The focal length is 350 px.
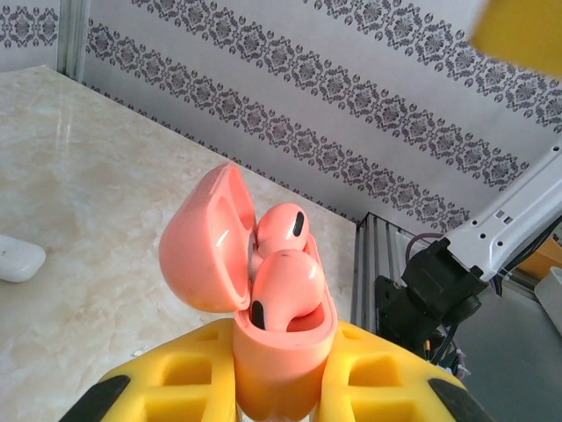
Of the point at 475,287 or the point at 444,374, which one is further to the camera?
the point at 475,287

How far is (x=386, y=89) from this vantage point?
631mm

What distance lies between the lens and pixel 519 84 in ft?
1.91

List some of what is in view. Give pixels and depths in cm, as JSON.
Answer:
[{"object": "white case", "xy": [18, 258], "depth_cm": 32.5}, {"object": "salmon-pink charging case", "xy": [279, 352], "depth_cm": 6.3}]

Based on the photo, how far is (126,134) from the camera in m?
0.61

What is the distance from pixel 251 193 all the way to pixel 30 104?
39.7 cm

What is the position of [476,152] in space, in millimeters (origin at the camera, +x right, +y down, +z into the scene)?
(381, -116, 648)

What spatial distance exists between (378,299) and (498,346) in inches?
9.24

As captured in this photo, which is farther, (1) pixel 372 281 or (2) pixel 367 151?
(2) pixel 367 151

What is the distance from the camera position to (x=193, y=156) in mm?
647

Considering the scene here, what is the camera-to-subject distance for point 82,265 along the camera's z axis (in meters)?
0.37

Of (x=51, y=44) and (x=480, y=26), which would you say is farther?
(x=51, y=44)

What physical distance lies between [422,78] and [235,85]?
35.3 centimetres

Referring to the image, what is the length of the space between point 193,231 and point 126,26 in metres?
0.79

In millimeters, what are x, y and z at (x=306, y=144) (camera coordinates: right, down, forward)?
(64, -143, 717)

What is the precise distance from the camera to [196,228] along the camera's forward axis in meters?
0.06

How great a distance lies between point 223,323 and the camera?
0.08 m

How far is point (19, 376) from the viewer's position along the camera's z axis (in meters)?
0.27
